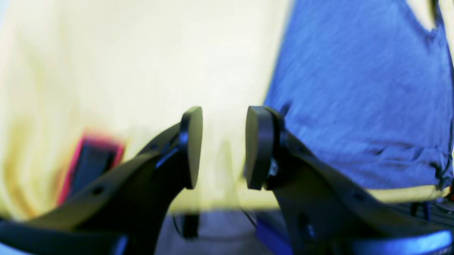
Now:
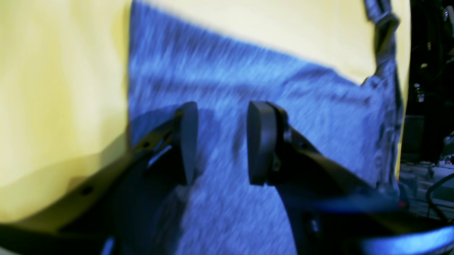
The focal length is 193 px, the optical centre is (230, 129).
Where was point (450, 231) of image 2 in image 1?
on the gripper
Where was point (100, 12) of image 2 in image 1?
out of view
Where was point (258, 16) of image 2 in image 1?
out of view
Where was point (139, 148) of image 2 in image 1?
on the gripper
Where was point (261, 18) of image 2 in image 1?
out of view
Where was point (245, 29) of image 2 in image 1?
out of view
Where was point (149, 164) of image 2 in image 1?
on the gripper
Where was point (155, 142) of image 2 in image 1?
on the gripper
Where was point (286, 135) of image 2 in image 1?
on the gripper
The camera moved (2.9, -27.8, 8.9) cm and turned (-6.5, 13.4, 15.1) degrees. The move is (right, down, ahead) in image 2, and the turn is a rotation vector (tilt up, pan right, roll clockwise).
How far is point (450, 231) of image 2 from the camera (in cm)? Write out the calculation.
In image 1: it moves with the camera, so can't triangulate
Depth ≈ 4.5 cm
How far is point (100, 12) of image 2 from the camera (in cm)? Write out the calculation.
In image 1: out of view, so can't triangulate
Depth ≈ 9.6 cm
